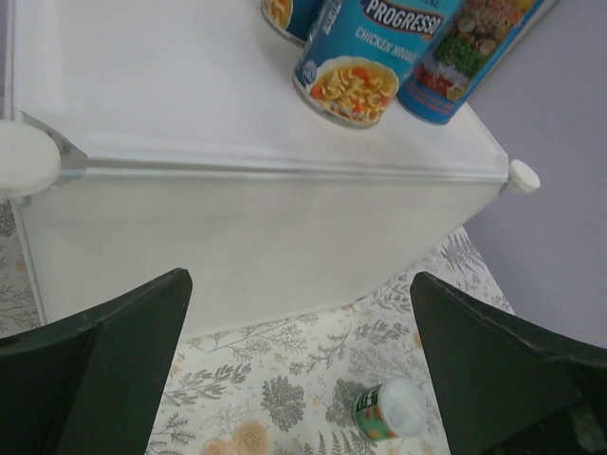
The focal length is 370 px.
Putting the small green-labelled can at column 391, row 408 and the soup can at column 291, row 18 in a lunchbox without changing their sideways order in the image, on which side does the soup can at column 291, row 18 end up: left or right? Left.
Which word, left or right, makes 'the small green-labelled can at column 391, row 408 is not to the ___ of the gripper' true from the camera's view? Left.
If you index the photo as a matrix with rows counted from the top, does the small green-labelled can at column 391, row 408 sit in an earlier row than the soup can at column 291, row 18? No.
